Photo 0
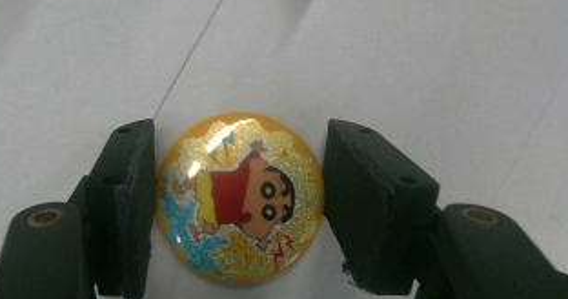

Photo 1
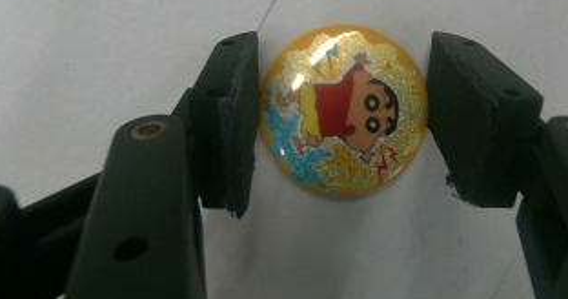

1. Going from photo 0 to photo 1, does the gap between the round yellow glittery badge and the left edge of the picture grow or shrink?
Grow
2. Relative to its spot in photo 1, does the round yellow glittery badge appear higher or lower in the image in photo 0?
Lower
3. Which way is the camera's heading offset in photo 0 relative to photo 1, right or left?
Right
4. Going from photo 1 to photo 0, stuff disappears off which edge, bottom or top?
Bottom
